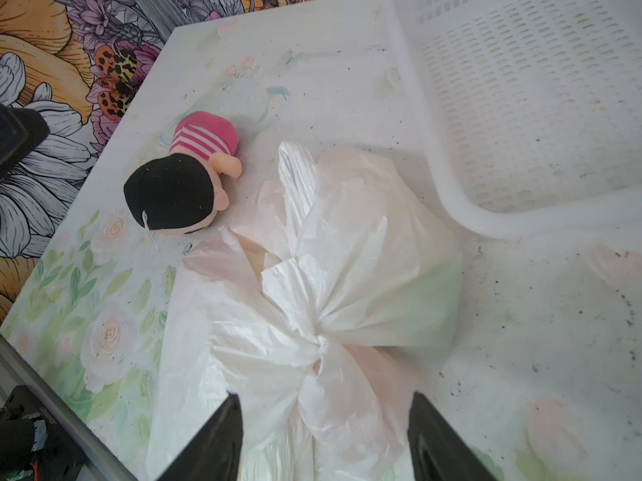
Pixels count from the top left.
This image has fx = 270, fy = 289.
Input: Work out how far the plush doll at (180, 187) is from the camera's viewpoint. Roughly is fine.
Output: 32 cm
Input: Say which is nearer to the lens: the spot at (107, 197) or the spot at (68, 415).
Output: the spot at (68, 415)
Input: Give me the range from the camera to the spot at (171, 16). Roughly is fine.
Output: 69 cm
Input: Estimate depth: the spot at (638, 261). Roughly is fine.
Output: 20 cm
